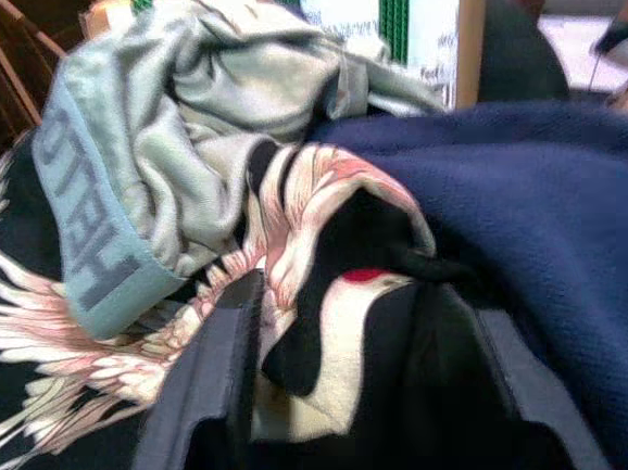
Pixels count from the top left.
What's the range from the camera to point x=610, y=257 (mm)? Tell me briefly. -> 87 millimetres from the camera.
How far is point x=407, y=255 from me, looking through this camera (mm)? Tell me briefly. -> It's roughly 98 millimetres from the lens.
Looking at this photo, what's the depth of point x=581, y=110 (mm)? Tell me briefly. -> About 118 millimetres.
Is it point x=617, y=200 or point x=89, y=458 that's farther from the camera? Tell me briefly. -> Point x=89, y=458 is farther.
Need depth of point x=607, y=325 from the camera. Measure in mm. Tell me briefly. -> 78 millimetres, roughly.
